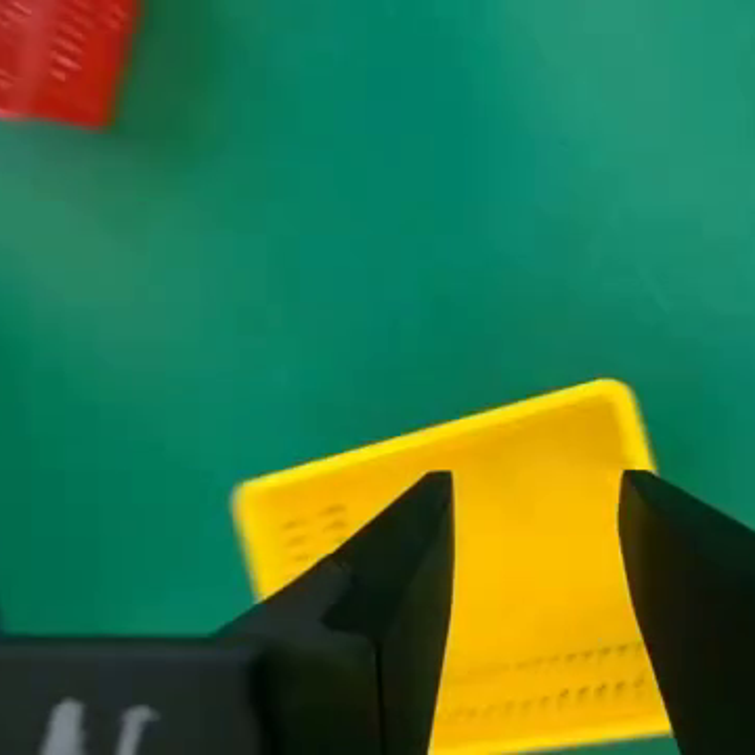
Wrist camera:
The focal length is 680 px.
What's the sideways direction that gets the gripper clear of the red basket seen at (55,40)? Right
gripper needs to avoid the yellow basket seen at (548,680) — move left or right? Left
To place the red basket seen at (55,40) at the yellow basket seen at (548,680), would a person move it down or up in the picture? Down
